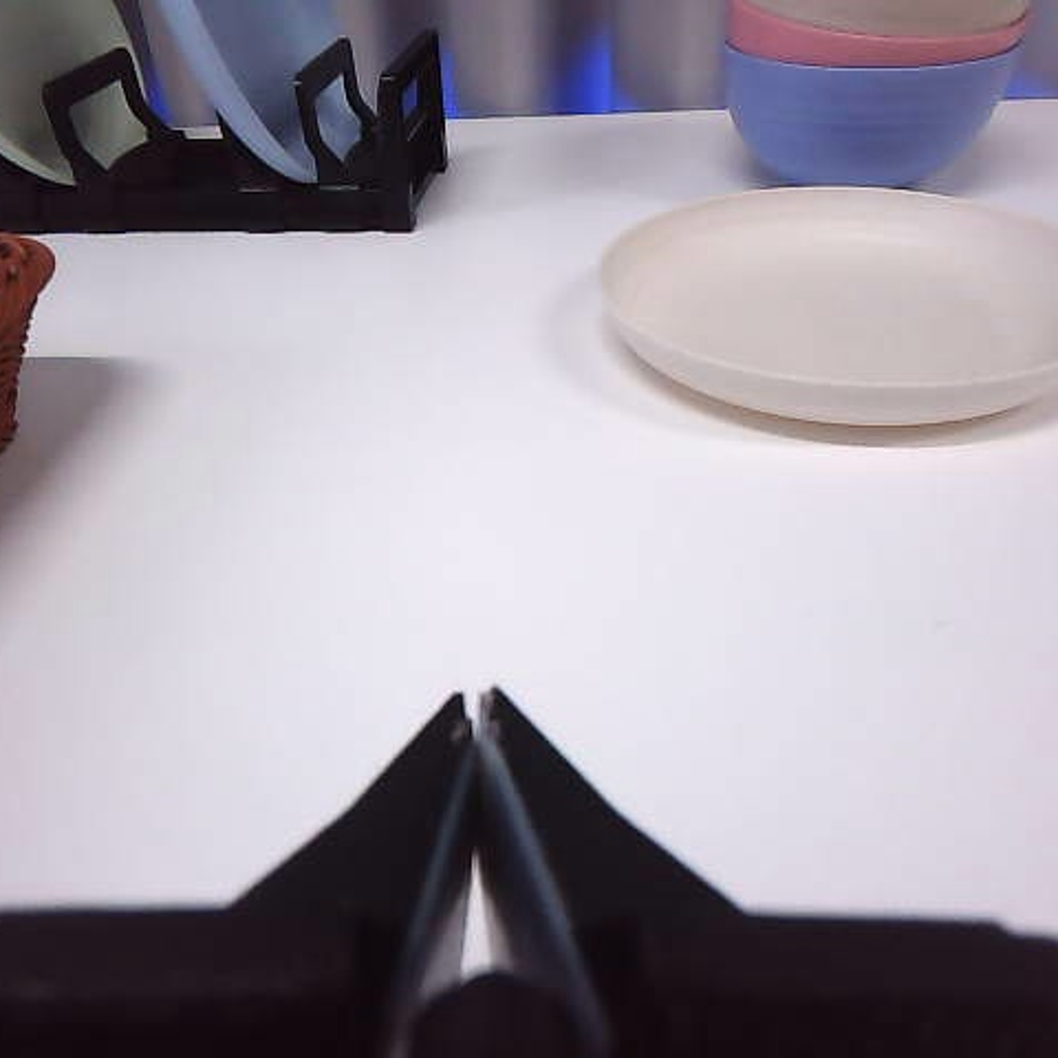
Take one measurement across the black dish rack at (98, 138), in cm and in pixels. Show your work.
Real size ≈ 10.1 cm
Endpoints: (95, 59), (103, 229)
Size in pixels = sqrt((103 - 95)^2 + (229 - 59)^2) = 170 px
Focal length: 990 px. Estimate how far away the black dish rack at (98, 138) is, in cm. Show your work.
Depth = focal length * real size / size in pixels = 990 * 10.1 / 170 = 58.8 cm
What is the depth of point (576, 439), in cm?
36.4
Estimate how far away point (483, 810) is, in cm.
11.4
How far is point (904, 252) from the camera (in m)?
0.458
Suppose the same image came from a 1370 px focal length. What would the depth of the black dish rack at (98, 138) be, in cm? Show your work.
Depth = focal length * real size / size in pixels = 1370 * 10.1 / 170 = 81.4 cm
